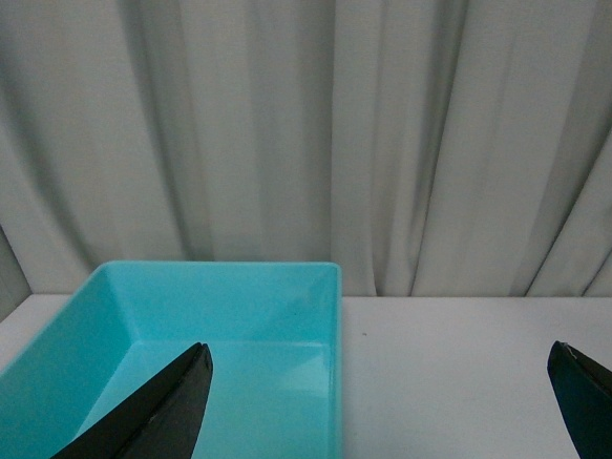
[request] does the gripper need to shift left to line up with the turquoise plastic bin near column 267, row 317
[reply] Yes.
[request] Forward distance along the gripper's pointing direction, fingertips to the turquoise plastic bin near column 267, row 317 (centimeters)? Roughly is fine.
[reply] 28 cm ahead.
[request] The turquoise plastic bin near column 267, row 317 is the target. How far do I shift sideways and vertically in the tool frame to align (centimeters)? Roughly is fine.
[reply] Move 8 cm to the left and 21 cm down.
